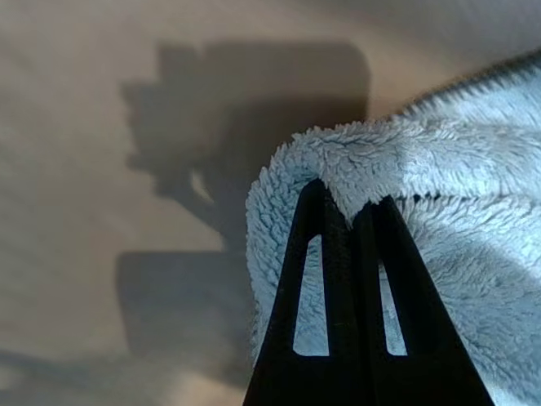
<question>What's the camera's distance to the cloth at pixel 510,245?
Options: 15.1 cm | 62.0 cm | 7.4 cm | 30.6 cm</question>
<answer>15.1 cm</answer>
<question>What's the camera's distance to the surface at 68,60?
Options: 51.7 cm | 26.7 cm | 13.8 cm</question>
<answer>13.8 cm</answer>
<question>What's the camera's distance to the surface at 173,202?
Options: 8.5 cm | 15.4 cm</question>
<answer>15.4 cm</answer>
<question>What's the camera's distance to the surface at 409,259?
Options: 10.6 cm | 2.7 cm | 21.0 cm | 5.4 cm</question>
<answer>10.6 cm</answer>
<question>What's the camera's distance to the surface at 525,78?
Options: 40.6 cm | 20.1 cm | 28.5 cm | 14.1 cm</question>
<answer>14.1 cm</answer>
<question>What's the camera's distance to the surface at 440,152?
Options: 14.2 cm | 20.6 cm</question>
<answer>14.2 cm</answer>
